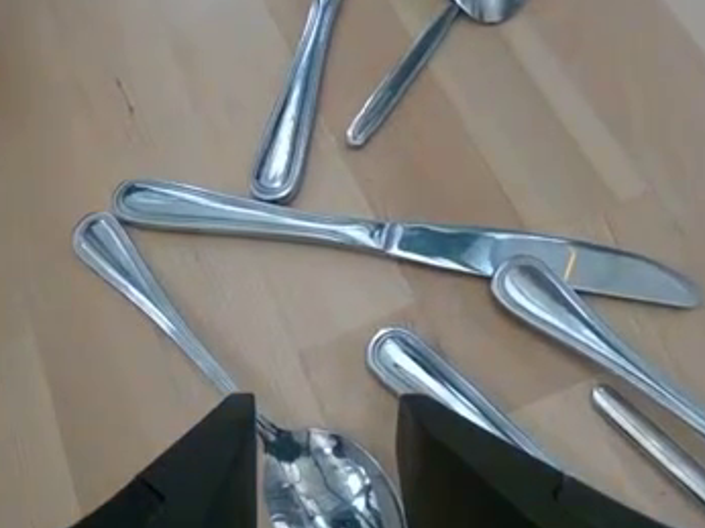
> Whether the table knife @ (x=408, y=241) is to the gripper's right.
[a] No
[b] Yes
[b] Yes
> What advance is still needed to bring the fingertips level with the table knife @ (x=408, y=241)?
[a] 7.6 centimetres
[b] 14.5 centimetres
[b] 14.5 centimetres
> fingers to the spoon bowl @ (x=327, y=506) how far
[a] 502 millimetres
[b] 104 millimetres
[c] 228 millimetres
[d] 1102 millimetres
[b] 104 millimetres
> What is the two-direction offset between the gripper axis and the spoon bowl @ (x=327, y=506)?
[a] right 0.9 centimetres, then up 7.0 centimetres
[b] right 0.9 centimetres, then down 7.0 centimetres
[b] right 0.9 centimetres, then down 7.0 centimetres
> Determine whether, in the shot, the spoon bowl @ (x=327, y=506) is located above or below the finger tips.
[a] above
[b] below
[b] below
